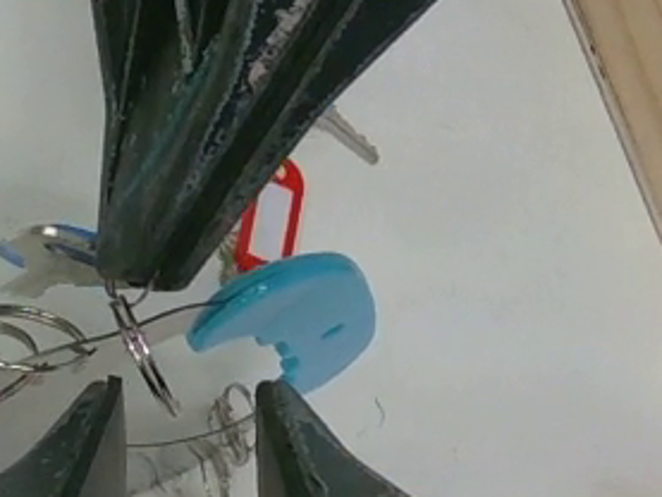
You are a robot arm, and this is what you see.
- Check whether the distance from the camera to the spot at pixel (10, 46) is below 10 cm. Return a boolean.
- False
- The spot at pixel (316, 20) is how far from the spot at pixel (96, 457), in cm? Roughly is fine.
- About 6 cm.
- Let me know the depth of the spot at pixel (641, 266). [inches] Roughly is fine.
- About 18 in.
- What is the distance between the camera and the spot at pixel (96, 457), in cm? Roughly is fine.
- About 11 cm.
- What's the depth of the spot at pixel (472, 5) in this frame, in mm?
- About 417 mm.
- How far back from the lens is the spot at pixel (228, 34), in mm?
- About 126 mm.
